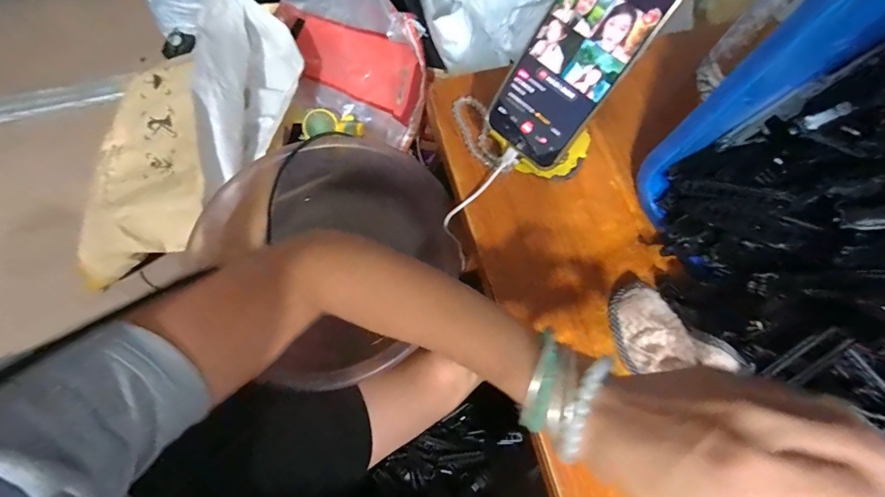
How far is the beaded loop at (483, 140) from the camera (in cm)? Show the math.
Endpoints: (461, 96), (505, 172)
Actual size: about 8.9 cm
Size in pixels = sqrt((505 - 461)^2 + (172 - 96)^2) = 88 px
Focal length: about 390 px
Depth = focal length * actual size / size in pixels = 390 * 8.9 / 88 = 39.4 cm
